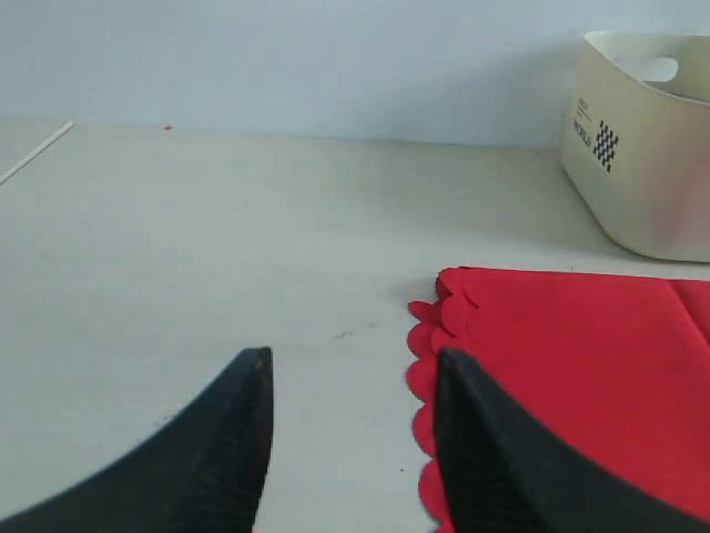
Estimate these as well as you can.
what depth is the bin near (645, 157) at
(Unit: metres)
0.45
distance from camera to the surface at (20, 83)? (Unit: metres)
0.67
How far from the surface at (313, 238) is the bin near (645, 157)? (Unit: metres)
0.29
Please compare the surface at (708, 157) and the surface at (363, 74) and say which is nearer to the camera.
surface at (708, 157)
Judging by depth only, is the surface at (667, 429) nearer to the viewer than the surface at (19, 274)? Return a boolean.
true
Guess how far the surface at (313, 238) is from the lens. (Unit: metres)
0.49
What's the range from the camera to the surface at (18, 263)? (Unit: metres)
0.45
